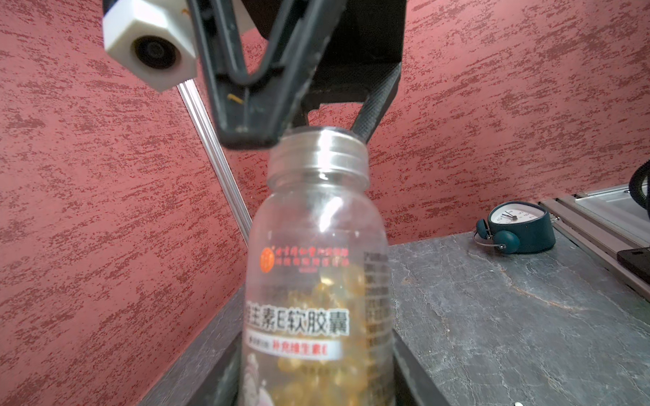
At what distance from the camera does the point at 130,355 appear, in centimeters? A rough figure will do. about 42 centimeters
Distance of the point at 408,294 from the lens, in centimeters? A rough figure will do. about 43 centimeters
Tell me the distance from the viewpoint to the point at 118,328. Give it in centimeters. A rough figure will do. about 41 centimeters
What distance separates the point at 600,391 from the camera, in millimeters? about 230 millimeters
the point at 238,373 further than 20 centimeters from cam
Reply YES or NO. NO
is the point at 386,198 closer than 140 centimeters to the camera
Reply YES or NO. YES
